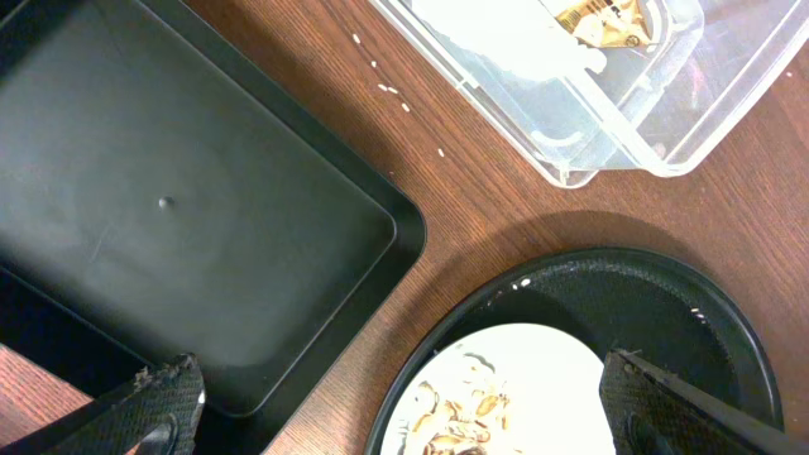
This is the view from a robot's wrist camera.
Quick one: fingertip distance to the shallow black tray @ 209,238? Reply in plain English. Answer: The shallow black tray @ 209,238 lies roughly 20.1 centimetres from the fingertips.
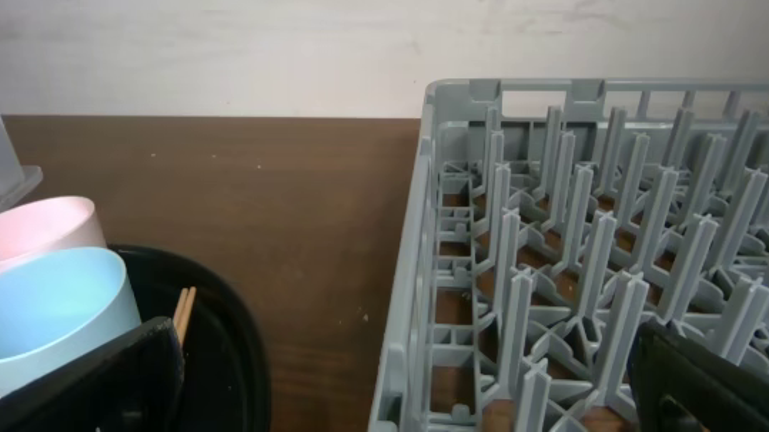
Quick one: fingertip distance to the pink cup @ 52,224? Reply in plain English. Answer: The pink cup @ 52,224 lies roughly 31.0 centimetres from the fingertips.
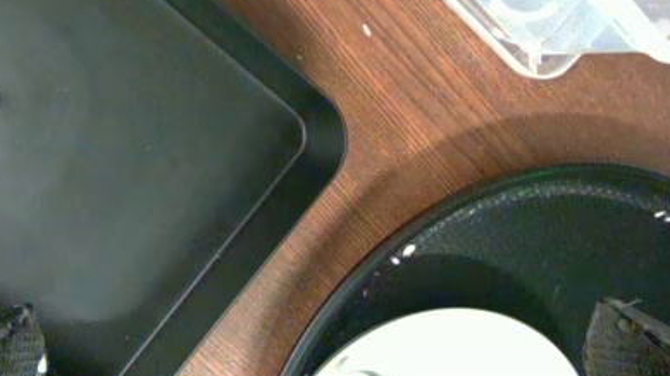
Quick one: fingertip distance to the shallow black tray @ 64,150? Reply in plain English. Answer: The shallow black tray @ 64,150 lies roughly 19.9 centimetres from the fingertips.
